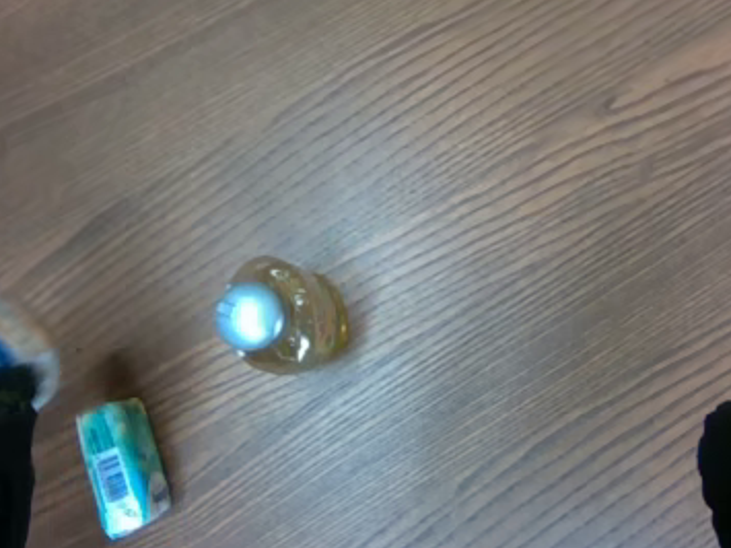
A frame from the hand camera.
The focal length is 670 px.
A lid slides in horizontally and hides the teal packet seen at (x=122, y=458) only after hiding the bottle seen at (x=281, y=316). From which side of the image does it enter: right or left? right
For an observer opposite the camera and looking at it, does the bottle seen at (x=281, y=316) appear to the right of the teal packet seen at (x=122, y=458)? no
